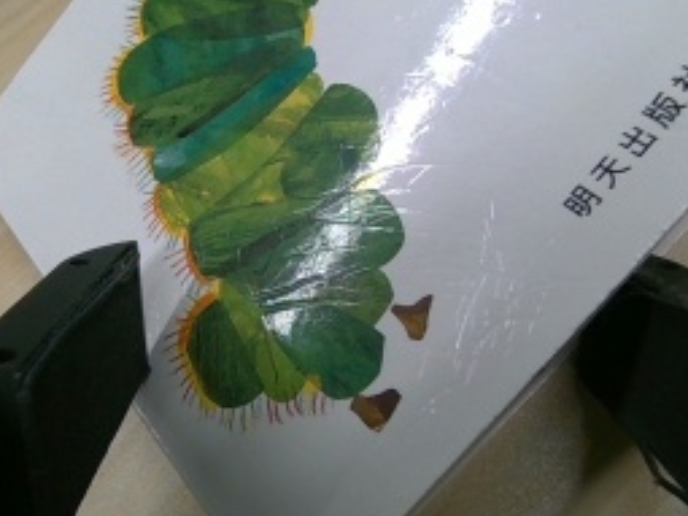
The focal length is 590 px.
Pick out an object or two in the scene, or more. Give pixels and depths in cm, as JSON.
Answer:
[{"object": "tilted book", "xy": [446, 131], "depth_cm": 8.5}]

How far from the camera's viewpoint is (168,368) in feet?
0.307

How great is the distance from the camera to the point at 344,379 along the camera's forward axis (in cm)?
8.3

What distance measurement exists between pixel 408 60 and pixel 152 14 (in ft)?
0.177

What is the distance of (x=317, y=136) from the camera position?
91 mm

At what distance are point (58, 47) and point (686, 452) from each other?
0.138m

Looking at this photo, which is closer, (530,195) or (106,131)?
(530,195)

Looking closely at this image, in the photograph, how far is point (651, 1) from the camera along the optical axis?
78mm

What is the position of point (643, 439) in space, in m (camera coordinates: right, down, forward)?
(0.040, 0.024, 0.080)

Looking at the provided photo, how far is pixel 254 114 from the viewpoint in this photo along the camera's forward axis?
96 millimetres

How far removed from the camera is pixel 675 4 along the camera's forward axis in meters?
0.077

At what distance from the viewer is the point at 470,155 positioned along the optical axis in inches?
3.27

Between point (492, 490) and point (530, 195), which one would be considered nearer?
point (530, 195)

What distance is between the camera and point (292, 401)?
8.5cm

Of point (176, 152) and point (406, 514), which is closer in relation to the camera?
point (406, 514)

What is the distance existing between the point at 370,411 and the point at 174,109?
0.062 metres

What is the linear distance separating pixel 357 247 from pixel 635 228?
3.6cm

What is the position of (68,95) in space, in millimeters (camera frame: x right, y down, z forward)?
(-58, -34, 120)
